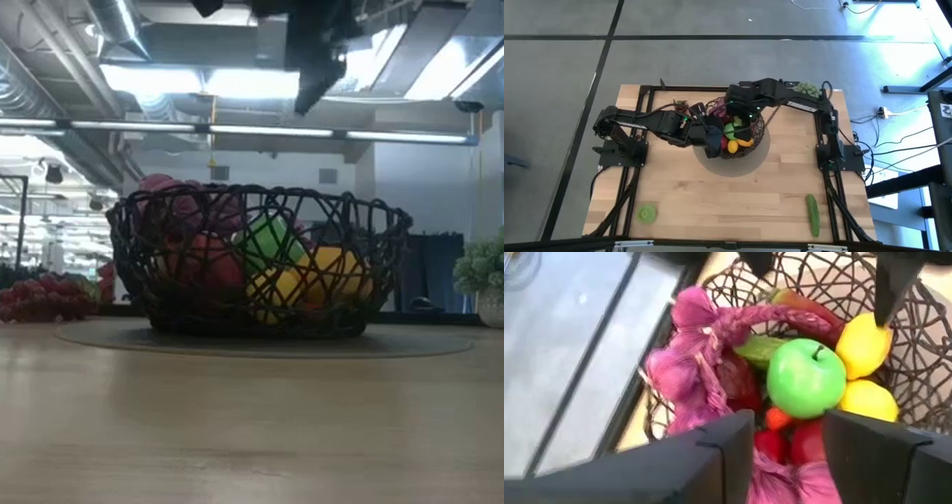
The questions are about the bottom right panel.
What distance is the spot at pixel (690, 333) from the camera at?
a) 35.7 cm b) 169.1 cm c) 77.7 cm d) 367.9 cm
a) 35.7 cm
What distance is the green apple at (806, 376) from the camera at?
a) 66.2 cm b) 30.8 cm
b) 30.8 cm
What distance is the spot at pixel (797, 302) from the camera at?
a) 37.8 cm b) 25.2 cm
a) 37.8 cm
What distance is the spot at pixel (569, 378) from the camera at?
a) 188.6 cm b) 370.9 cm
a) 188.6 cm
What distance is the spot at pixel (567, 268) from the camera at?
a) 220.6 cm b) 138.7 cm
a) 220.6 cm
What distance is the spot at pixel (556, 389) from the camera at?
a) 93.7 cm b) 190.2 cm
b) 190.2 cm
